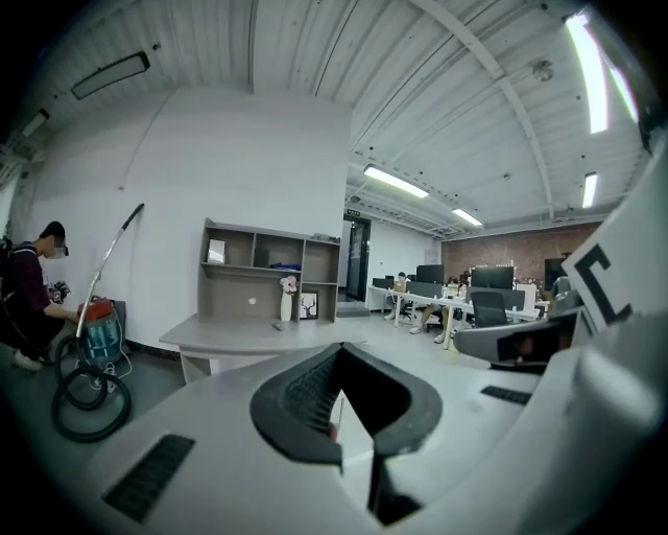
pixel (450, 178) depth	224 cm
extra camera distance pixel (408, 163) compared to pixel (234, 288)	122 cm
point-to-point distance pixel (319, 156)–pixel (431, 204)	313 cm
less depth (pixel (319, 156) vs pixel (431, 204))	pixel (319, 156)
